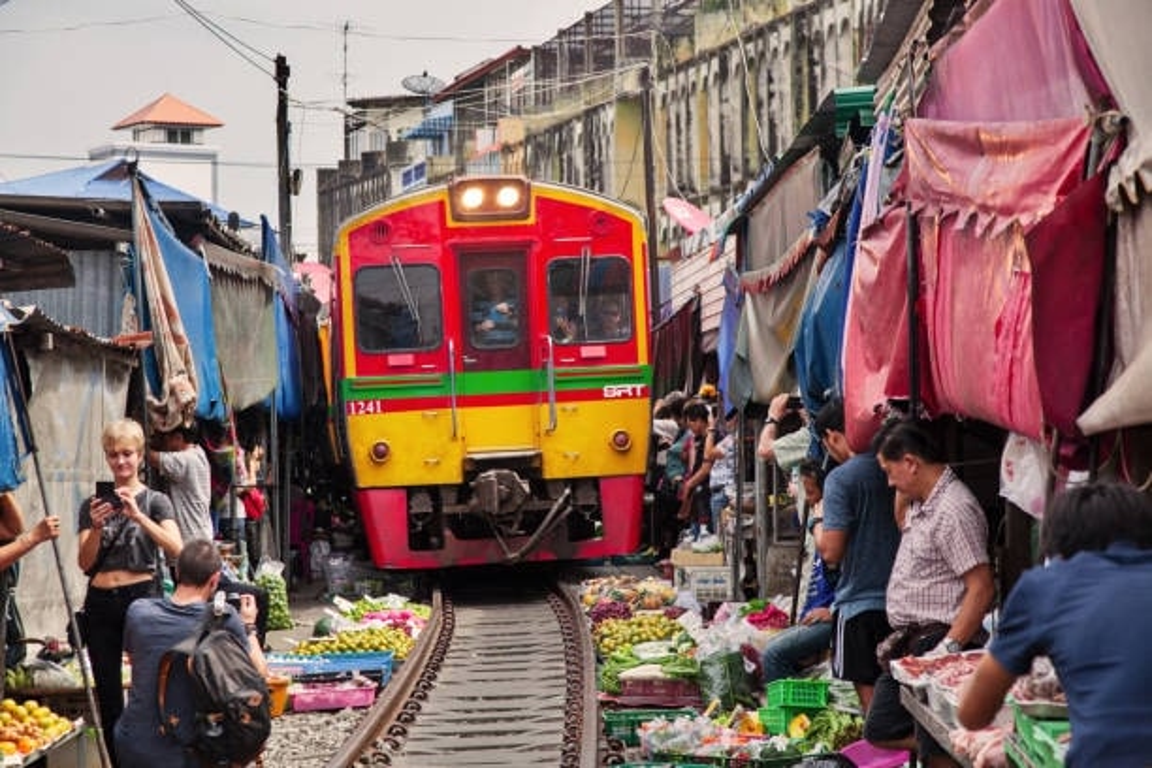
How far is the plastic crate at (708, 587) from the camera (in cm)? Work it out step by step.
Edge pixels: (679, 584), (732, 584)
Physical size ≈ 39.9 cm
Apparent size = 732 - 679 = 53 px
Focal length ≈ 1980 px
Distance = focal length * physical size / apparent size = 1980 * 39.9 / 53 = 1490.6 cm
